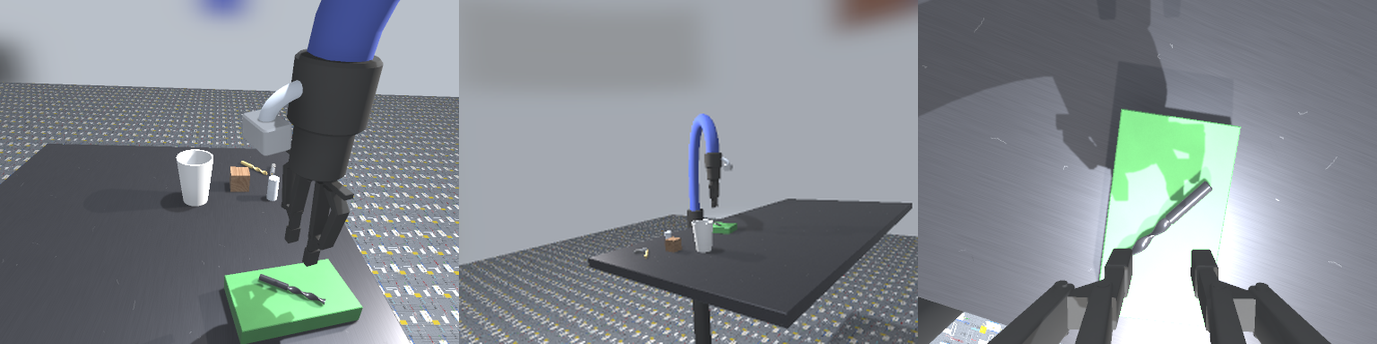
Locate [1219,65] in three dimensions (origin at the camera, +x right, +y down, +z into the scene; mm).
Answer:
(56, -81, 228)

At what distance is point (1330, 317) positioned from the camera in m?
0.25

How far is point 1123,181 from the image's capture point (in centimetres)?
21.5

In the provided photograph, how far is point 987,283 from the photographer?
25.2 centimetres

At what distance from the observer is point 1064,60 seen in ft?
0.75

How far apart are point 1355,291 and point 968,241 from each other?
325 mm

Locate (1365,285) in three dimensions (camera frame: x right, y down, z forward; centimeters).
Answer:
(18.5, 9.6, 24.6)

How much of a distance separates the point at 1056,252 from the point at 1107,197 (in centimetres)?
6.3

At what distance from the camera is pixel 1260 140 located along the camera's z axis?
0.766 ft

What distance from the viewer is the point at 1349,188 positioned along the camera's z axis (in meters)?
0.24

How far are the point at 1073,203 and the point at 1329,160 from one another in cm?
20.8

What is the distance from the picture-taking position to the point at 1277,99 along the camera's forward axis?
0.23 m

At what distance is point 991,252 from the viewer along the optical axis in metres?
0.25

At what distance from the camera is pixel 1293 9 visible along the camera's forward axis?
0.22m

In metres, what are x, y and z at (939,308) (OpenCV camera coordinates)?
(-0.335, 0.220, 0.497)
